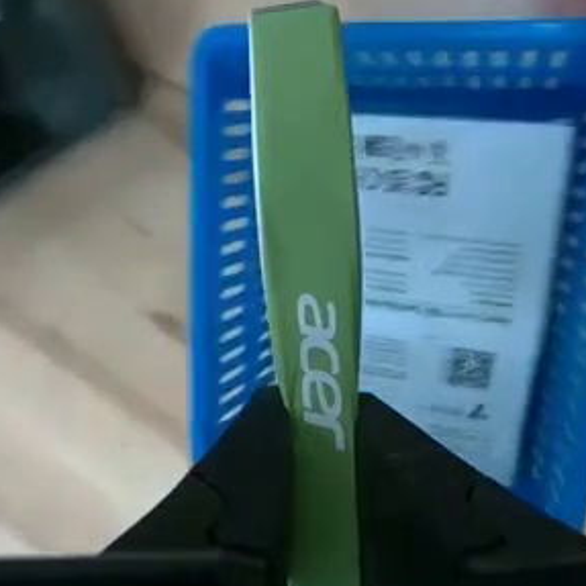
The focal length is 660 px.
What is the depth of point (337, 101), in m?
0.100
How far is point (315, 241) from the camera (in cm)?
9.6
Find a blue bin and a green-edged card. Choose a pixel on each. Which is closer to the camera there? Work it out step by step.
Blue bin: at (578, 54), depth ≈ 15.0 cm
Green-edged card: at (303, 237), depth ≈ 9.7 cm
Compare the depths: 9.7 < 15.0
Answer: green-edged card
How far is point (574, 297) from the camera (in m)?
0.171
